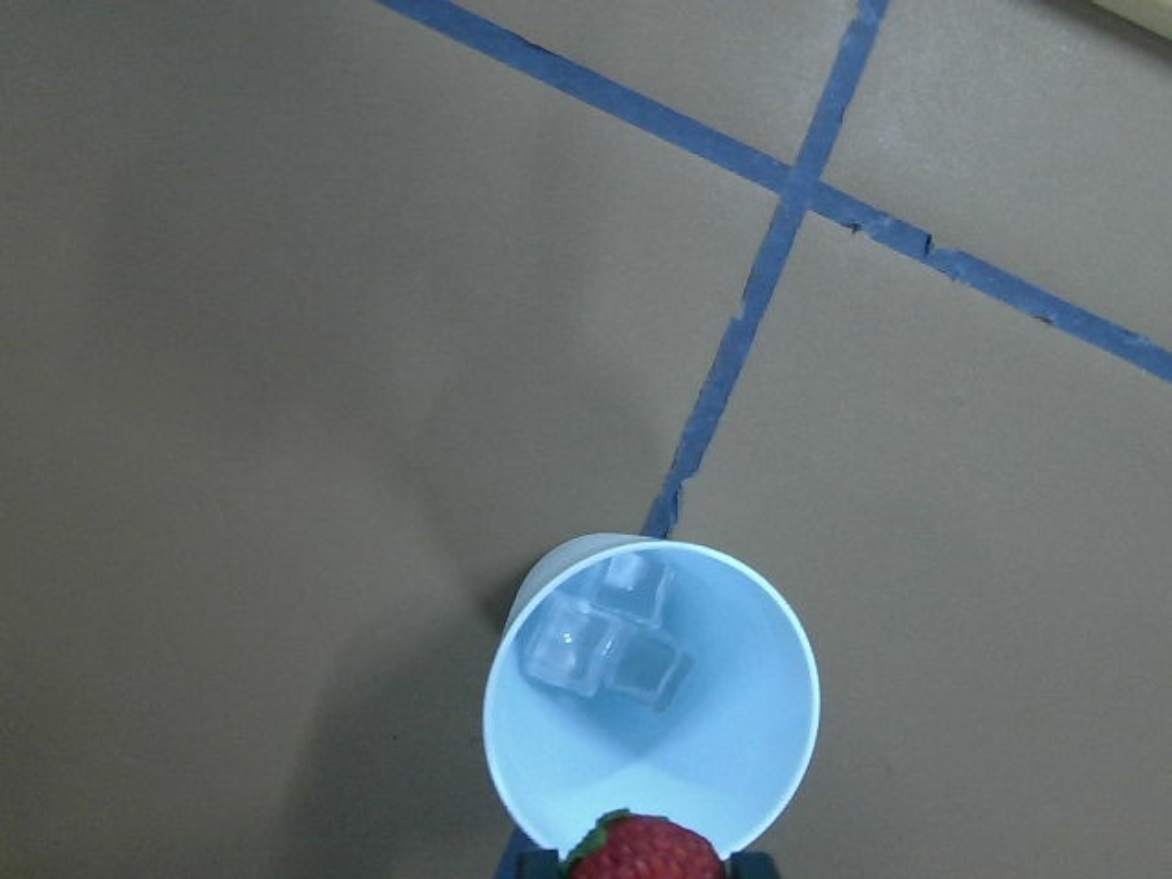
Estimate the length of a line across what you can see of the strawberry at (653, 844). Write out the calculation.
Physical size ≈ 2.4 cm
Edges: (581, 844), (709, 844)
Apparent size = 709 − 581 = 128 px
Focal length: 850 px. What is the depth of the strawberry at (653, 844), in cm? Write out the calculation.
Distance from the camera = focal length × physical size ÷ apparent size = 850 × 2.4 ÷ 128 = 15.9 cm
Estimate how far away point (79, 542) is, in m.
0.251
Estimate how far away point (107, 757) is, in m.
0.255
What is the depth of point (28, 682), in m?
0.251
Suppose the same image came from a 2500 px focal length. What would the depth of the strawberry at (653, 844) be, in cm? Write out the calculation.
Distance from the camera = focal length × physical size ÷ apparent size = 2500 × 2.4 ÷ 128 = 46.9 cm
